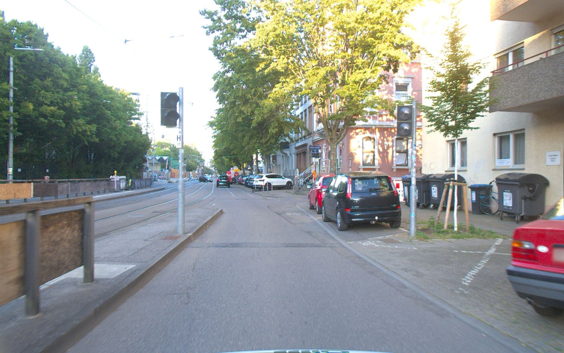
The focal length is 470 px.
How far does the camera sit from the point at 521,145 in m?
16.5

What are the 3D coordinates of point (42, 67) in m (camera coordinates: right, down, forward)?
(-22.66, -9.40, 43.99)

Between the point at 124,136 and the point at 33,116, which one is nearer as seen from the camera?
the point at 33,116

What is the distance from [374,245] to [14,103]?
40.9 metres

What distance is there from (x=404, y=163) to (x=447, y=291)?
30.1 m

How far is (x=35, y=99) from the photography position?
43693 millimetres

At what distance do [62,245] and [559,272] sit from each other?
512 cm

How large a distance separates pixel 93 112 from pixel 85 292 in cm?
5081

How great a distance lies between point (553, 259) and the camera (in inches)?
174

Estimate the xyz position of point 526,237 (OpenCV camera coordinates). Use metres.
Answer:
(2.36, 0.60, 4.68)

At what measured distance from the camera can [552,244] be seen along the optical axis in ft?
14.6

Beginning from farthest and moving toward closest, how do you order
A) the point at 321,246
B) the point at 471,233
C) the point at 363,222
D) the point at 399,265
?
1. the point at 363,222
2. the point at 471,233
3. the point at 321,246
4. the point at 399,265

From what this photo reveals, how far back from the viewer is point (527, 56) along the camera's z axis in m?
15.6

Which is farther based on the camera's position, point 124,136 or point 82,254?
point 124,136

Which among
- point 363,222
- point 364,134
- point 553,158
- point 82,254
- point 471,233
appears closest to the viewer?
point 82,254

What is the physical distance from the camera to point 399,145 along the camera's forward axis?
35504 millimetres

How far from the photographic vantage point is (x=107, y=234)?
1198 centimetres

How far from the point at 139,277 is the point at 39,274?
187 cm

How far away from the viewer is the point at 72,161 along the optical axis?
2237 inches

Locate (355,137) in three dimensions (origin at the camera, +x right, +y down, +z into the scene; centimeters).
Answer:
(509, -252, 3495)

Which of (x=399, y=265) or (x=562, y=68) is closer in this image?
(x=399, y=265)

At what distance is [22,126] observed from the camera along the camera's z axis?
137 ft

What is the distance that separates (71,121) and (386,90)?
31.1 m
